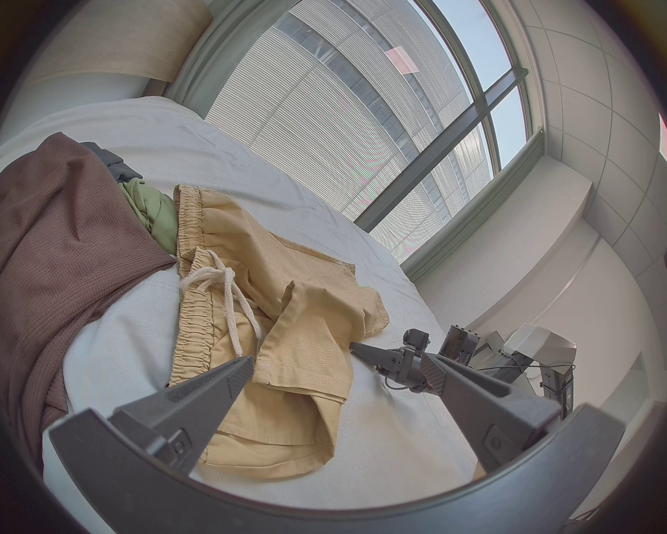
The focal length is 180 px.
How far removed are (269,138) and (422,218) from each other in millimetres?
1387

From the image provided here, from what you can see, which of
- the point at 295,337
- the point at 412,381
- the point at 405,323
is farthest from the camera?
the point at 405,323

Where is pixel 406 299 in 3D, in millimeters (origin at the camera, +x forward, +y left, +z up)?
(827, -359, -155)

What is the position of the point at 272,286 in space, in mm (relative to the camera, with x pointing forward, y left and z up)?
(195, 68, -21)

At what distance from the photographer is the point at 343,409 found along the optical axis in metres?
0.200

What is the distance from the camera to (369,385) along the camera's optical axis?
0.873 ft

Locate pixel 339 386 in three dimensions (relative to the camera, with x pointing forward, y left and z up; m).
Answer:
(0.173, -0.008, -0.130)

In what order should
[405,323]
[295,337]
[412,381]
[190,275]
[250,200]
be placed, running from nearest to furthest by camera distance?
[190,275] < [295,337] < [412,381] < [250,200] < [405,323]

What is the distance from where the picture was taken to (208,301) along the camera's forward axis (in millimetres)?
146

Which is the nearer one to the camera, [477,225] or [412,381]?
[412,381]

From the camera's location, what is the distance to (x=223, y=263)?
18.4 centimetres

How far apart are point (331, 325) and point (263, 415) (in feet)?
0.436

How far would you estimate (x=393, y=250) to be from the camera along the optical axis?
5.577 feet

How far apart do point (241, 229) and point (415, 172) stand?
134.5 centimetres

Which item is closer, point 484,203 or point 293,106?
point 293,106

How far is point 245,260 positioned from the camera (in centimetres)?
19.6

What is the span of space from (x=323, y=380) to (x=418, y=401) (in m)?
0.306

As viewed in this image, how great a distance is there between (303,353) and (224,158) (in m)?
0.601

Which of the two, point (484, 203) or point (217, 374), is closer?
point (217, 374)

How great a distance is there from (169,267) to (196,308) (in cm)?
5.6

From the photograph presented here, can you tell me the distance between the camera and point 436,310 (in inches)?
65.80

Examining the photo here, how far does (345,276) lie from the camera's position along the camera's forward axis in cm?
47.7

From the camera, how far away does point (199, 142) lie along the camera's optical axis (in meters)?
0.404
